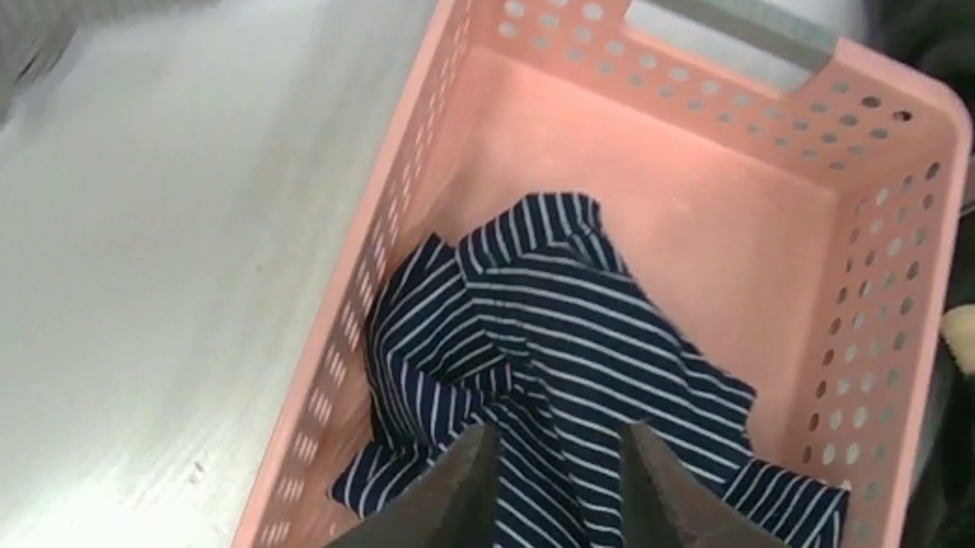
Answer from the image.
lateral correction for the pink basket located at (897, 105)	right
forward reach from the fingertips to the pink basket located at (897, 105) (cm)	20
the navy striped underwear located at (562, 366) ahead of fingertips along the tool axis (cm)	9
